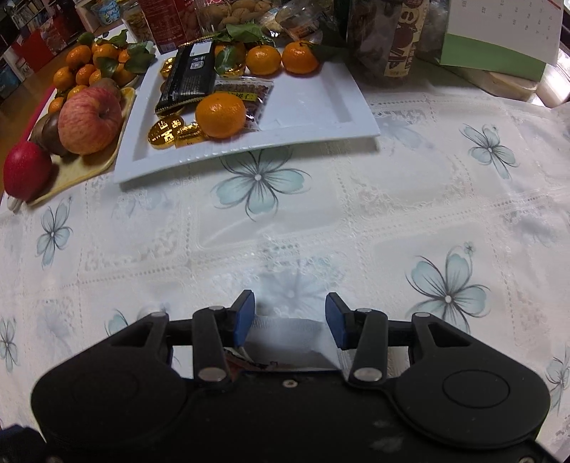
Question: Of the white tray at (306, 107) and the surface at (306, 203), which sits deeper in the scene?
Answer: the white tray at (306, 107)

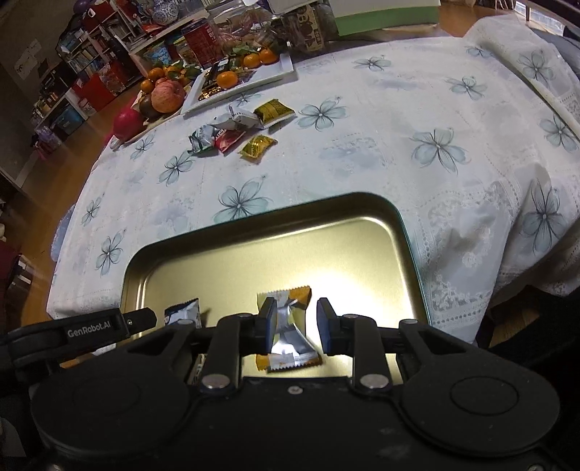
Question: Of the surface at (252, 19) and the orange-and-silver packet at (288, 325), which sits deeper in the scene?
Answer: the surface at (252, 19)

